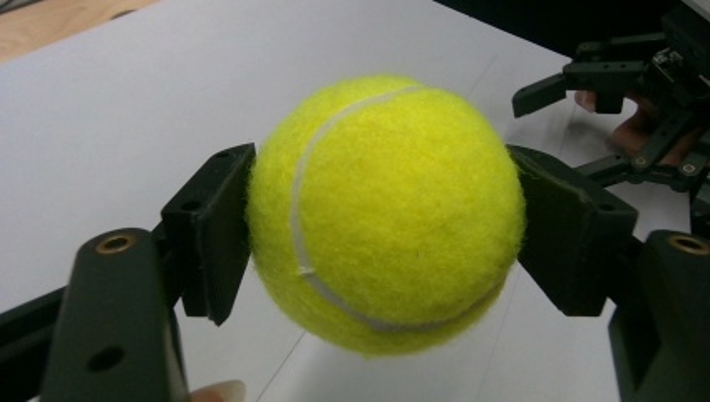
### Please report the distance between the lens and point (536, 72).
Approximately 38.6 cm.

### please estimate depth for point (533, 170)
Approximately 9.1 cm.

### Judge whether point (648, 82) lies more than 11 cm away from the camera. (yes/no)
Yes.

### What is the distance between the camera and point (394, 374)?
Approximately 18.5 cm.

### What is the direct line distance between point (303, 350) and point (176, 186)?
Approximately 13.0 cm.

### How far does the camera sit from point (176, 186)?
Approximately 23.0 cm.

